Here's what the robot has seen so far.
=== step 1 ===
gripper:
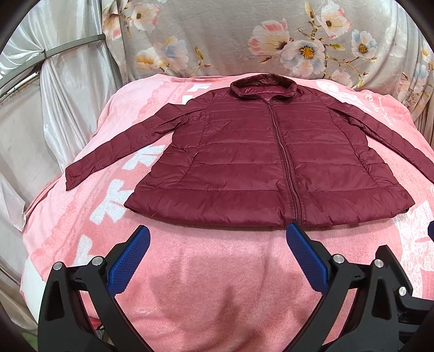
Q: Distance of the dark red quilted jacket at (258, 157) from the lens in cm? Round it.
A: 29 centimeters
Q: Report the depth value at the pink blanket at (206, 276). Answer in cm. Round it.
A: 18 centimeters
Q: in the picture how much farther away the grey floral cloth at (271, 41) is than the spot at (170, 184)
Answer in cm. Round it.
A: 21 centimeters
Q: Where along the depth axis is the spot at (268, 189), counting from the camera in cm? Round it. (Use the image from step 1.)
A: 23 centimeters
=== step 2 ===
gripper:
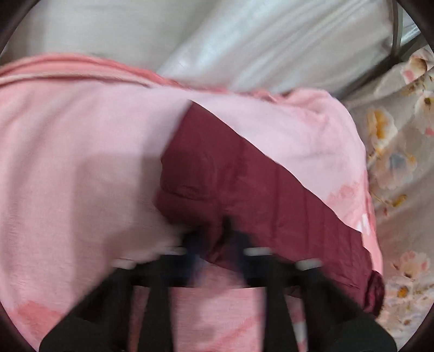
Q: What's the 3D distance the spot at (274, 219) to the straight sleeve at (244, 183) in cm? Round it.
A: 5 centimeters
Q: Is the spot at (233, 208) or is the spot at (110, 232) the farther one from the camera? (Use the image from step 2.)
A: the spot at (233, 208)
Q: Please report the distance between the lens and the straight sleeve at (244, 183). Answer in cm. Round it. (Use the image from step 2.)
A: 15 centimeters
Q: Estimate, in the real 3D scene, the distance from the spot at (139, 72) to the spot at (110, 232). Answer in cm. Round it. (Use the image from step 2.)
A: 16 centimeters
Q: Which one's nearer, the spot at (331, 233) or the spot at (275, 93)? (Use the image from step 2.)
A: the spot at (331, 233)
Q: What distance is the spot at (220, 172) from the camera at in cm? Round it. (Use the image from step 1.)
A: 28 centimeters
